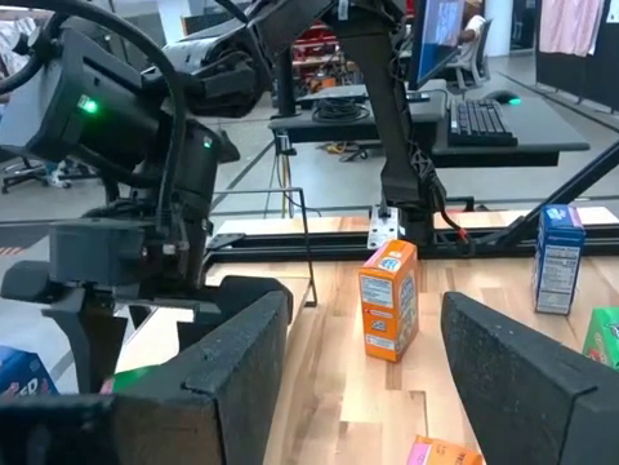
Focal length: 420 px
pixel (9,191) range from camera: 443.2 centimetres
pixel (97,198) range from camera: 386.5 centimetres
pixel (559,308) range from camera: 51.2 centimetres
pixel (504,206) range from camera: 273.9 centimetres
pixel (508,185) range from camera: 303.7 centimetres
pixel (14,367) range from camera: 30.7 centimetres
